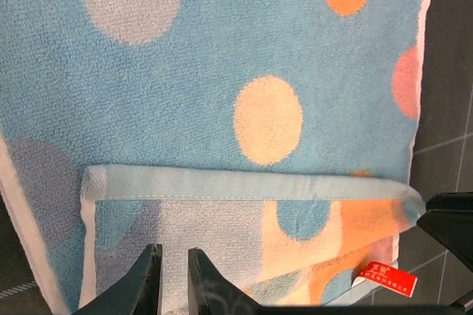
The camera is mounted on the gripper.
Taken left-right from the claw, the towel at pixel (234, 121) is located 2.9 centimetres right.
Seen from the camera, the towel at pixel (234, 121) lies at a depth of 18.0 centimetres.
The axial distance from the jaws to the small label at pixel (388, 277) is 4.7 centimetres.
